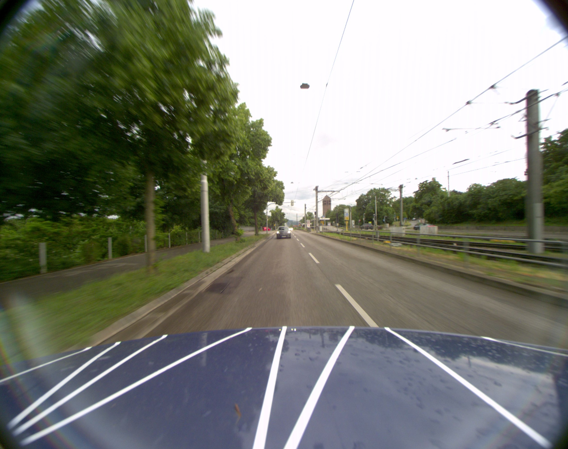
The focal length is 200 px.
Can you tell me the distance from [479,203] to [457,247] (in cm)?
2596

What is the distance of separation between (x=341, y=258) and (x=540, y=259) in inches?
318

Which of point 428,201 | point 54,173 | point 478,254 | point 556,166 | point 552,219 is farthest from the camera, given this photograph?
point 428,201

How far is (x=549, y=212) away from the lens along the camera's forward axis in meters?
23.8

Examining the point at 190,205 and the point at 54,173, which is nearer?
the point at 54,173

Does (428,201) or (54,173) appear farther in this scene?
(428,201)

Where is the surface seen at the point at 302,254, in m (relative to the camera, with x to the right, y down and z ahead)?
(0.95, 1.56, 11.18)

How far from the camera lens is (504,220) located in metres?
28.1

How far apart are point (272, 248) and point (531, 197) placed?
44.0 feet

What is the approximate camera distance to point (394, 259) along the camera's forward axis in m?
8.50

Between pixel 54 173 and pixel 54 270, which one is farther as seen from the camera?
pixel 54 270

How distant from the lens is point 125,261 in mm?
9820

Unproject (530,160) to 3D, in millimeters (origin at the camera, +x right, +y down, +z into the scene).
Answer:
(11186, -3012, 9102)

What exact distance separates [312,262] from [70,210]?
1005 cm

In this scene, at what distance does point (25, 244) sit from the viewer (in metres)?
15.2

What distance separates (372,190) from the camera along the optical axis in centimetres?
7858

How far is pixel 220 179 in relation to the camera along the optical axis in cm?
1498

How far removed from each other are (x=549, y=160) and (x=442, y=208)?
13626 millimetres

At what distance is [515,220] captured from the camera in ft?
88.7

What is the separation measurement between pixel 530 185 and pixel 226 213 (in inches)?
1064

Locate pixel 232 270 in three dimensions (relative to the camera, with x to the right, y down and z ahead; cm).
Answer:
(-207, 172, 784)

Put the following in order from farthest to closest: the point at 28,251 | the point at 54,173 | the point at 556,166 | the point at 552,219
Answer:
the point at 556,166 > the point at 552,219 > the point at 28,251 > the point at 54,173

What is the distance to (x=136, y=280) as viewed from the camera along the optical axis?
17.5ft
